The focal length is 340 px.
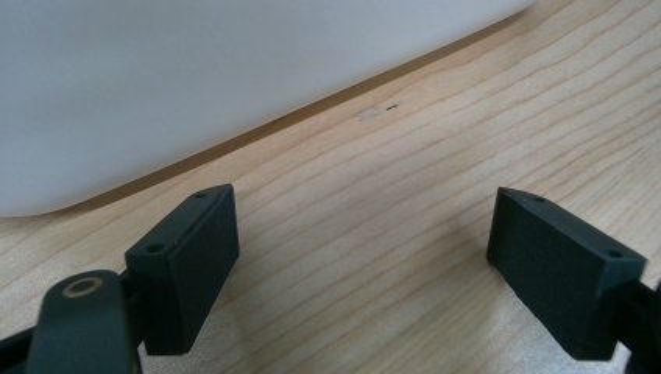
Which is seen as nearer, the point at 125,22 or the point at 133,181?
the point at 125,22

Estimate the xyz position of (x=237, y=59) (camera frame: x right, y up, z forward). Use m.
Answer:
(-0.024, 0.033, 0.088)

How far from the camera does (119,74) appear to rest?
0.246 feet

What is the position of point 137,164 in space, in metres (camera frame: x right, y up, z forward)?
(-0.057, 0.007, 0.099)

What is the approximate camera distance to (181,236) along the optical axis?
0.066 metres

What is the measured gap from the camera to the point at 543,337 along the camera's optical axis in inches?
3.61

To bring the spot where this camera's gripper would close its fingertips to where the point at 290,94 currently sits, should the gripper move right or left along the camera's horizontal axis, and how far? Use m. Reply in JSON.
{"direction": "left", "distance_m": 0.022}

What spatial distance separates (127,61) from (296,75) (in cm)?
4.6

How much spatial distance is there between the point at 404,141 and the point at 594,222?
66 millimetres

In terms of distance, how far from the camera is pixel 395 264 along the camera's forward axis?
0.101 m

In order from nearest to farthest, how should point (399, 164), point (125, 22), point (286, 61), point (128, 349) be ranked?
point (128, 349) → point (125, 22) → point (286, 61) → point (399, 164)

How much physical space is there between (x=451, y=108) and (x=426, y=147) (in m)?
0.022

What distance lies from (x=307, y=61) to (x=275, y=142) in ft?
0.108

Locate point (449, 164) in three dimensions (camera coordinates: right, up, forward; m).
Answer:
(0.042, 0.008, 0.118)

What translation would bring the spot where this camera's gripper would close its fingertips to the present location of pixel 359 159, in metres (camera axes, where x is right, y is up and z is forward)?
(0.000, 0.017, 0.005)

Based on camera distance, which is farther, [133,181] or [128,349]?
[133,181]

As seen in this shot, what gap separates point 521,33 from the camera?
151 millimetres

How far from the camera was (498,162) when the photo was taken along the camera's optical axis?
0.118 meters

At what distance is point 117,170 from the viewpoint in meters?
0.097

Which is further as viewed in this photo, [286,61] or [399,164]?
[399,164]

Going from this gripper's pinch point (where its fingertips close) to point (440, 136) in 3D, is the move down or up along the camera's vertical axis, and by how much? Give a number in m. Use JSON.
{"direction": "up", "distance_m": 0.026}

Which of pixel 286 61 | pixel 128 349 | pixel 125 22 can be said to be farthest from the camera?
pixel 286 61

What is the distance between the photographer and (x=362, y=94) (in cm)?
13.3

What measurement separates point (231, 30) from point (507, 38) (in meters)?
0.127

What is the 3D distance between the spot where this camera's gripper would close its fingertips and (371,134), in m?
0.029

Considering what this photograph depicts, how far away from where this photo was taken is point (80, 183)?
0.309 feet
